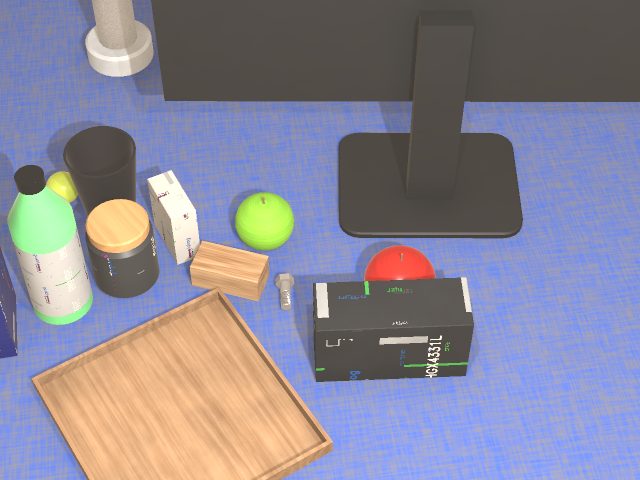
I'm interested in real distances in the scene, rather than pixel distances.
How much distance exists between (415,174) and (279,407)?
1.093 feet

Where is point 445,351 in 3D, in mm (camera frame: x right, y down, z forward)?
(132, 117, 1275)

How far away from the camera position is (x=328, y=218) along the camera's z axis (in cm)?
146.0

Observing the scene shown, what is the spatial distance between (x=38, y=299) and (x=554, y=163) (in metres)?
0.652

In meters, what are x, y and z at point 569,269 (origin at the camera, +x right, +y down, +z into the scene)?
(0.290, 0.034, 1.409)

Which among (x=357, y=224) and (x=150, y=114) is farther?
(x=150, y=114)

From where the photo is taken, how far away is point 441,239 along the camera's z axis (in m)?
1.439

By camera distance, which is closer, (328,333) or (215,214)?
(328,333)

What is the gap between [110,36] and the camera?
1587 mm

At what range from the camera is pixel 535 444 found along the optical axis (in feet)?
4.133

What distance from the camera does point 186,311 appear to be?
135.9 cm

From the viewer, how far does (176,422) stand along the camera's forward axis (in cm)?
127.4

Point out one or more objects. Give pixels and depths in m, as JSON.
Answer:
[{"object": "bottle", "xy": [49, 249], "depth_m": 1.260}, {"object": "jar", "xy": [122, 248], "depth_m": 1.314}]

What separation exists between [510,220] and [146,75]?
531 mm

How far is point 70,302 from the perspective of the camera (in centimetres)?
133.5

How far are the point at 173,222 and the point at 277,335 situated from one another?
0.564ft

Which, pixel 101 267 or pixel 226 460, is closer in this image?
pixel 226 460

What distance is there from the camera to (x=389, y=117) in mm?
1571
